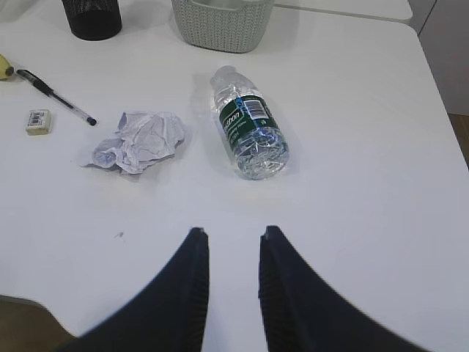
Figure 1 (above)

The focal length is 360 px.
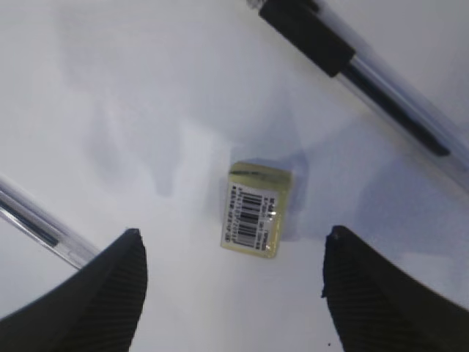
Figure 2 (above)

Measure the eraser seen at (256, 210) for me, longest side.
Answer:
It's about 34 mm long.
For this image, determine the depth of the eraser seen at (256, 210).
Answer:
Approximately 129 mm.
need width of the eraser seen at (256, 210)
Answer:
21 mm, roughly.
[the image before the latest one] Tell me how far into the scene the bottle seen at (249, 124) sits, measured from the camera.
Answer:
It's 395 mm away.
